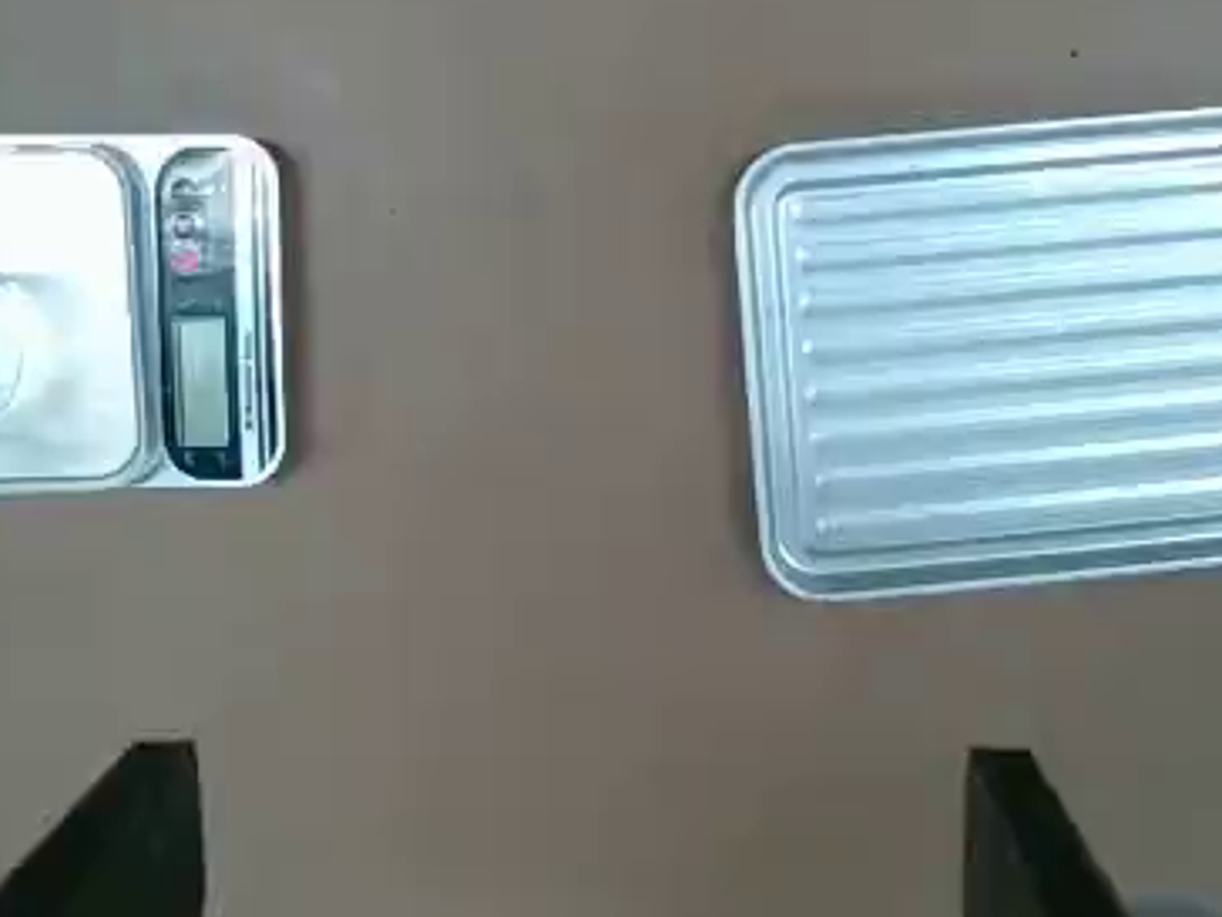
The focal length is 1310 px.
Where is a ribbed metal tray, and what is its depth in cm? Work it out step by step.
Position in the image: (1045, 344)
Edges: (1026, 125), (1065, 576)
Apparent span = sqrt((1065 - 1026)^2 + (576 - 125)^2) = 453 px
Physical span: about 19.7 cm
Depth = focal length * physical span / apparent span = 1310 * 19.7 / 453 = 57.0 cm
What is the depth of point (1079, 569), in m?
0.568
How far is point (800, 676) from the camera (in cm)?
58.2
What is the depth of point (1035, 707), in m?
0.586
